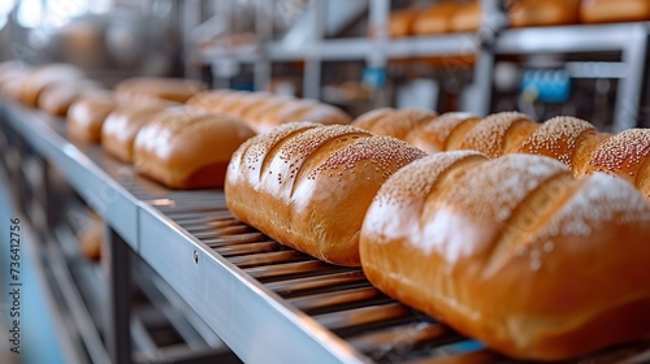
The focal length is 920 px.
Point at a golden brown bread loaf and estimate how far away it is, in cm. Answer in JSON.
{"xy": [313, 185], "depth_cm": 92.8}
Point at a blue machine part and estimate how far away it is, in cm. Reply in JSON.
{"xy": [546, 85], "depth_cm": 198.8}
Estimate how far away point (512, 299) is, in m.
0.771
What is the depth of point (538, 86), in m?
2.007
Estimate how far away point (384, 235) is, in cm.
84.8
